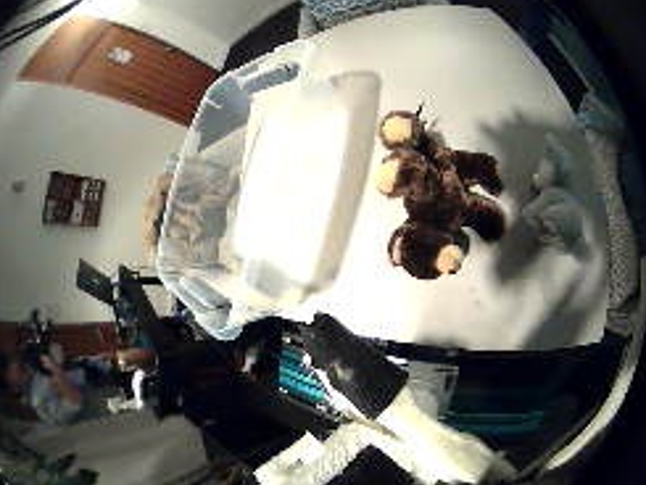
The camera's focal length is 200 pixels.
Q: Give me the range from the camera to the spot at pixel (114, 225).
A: 1.402 m.
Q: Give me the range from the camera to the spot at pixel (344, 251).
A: 0.349 m.
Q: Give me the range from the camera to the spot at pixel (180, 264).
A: 0.372 m.
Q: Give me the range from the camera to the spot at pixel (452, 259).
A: 0.203 m.
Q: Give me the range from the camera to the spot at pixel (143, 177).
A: 1.674 m.
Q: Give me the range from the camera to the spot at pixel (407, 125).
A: 0.192 m.
